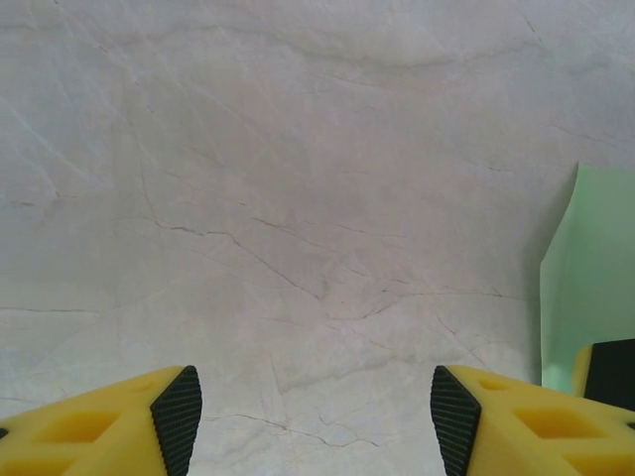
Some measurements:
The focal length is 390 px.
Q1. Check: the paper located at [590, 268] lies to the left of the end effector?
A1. No.

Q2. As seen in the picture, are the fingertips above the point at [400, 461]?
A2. Yes.

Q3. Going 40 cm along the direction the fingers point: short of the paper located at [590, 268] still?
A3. No.

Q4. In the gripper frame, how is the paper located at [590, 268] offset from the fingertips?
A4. Right 18.5 cm, down 5.8 cm and forward 15.4 cm.

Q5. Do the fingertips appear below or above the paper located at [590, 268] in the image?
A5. Below.

